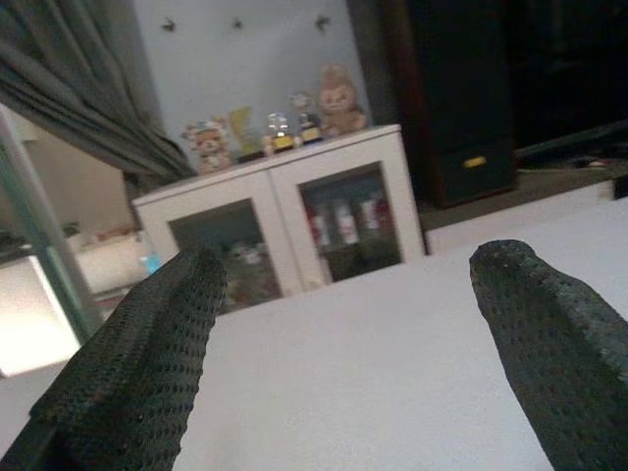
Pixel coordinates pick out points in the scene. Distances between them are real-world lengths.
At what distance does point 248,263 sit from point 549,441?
106.0cm

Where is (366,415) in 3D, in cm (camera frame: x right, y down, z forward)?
(4.4, 15.6, 34.7)

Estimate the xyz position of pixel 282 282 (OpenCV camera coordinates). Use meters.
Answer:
(-0.095, 0.128, 1.114)

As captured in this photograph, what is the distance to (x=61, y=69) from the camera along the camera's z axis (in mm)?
1159

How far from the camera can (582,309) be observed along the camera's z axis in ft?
0.221

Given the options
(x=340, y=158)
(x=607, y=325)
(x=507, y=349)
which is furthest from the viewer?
(x=340, y=158)

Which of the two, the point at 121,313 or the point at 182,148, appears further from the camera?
the point at 182,148

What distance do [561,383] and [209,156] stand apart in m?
1.258

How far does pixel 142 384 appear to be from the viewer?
0.204ft

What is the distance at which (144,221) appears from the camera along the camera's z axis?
101.8 centimetres

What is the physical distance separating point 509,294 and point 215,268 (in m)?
0.067

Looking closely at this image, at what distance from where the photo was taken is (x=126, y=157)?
1257 mm

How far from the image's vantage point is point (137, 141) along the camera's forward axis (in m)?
1.247

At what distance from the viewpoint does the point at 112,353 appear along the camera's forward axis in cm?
6.2

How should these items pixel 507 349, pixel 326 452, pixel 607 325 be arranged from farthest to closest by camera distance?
pixel 326 452, pixel 507 349, pixel 607 325

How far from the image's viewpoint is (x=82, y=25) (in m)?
1.116

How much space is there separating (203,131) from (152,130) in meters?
0.172

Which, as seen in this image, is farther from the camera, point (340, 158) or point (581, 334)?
point (340, 158)

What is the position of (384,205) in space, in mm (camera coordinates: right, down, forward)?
(184, -83, 1089)

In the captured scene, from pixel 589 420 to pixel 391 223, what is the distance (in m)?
1.054

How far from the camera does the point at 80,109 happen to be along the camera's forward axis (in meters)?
1.179

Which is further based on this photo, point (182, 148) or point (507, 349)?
point (182, 148)
